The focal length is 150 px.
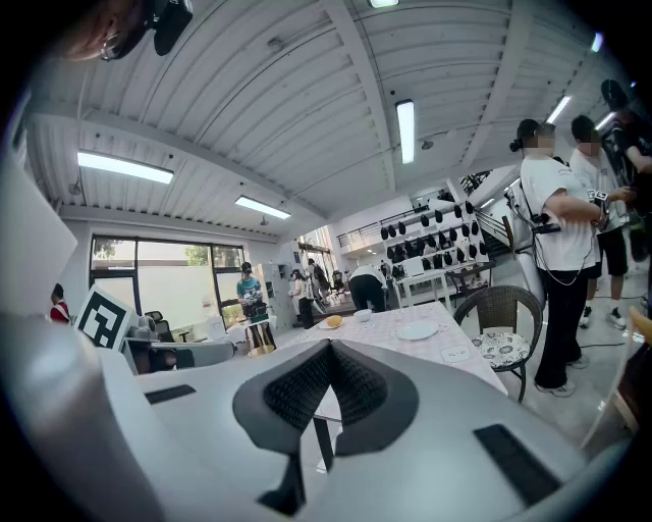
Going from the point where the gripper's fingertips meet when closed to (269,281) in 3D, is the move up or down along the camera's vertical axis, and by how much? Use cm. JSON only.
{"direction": "down", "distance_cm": 38.7}

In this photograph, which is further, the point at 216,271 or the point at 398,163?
the point at 216,271

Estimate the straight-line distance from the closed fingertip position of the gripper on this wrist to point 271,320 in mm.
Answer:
2112

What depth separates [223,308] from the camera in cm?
319.3

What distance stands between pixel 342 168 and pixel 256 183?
1.55 metres

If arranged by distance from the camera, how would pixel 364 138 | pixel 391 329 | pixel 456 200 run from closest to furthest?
1. pixel 391 329
2. pixel 364 138
3. pixel 456 200

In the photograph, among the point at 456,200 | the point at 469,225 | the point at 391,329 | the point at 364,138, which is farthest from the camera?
the point at 456,200

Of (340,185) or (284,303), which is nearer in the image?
(340,185)

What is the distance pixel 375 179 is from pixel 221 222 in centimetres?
371.8

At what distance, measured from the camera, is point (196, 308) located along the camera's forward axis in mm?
2686

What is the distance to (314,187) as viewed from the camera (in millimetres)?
2945

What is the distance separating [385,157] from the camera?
226.2 cm

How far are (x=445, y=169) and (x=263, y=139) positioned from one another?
13.111 ft

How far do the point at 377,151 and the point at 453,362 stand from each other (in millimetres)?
3011

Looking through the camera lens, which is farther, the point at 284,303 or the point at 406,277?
the point at 284,303

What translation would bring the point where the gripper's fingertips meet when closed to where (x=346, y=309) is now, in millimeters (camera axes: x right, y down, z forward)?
(464, 1119, 3806)

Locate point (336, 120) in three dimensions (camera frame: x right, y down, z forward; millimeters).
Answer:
(95, -1865, 1566)

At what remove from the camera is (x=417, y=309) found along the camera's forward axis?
73.2 centimetres

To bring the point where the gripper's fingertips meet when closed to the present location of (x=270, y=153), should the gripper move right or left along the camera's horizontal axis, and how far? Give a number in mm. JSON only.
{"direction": "left", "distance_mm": 833}

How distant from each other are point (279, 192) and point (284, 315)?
9.728 ft

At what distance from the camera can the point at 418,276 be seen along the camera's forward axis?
2008mm

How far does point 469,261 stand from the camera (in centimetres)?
239.1

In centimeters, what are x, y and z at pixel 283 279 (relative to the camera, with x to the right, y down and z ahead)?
(-127.2, 42.9, 417.8)

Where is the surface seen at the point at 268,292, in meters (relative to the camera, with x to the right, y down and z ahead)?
(-1.504, 0.682, 3.624)

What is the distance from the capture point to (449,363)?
274mm

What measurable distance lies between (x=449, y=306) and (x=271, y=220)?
4.15m

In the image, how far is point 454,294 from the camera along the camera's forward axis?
2.64 metres
